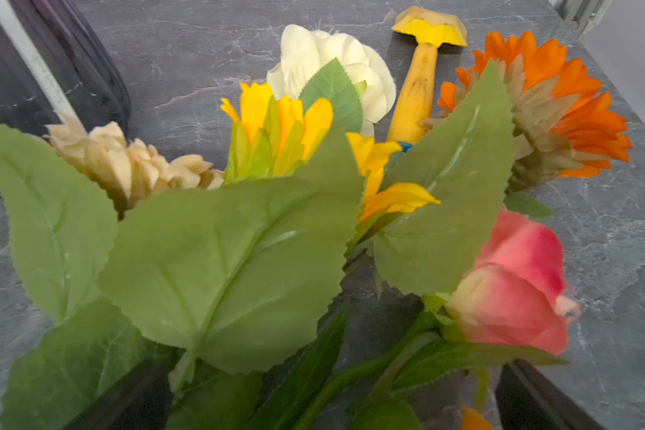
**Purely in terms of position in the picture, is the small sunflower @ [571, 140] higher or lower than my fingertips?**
Higher

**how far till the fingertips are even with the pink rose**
0.028 m

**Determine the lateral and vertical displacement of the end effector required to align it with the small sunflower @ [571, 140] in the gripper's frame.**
0.112 m right; 0.029 m up

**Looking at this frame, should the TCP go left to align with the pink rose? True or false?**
False

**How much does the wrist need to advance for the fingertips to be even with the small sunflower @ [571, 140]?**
0.095 m

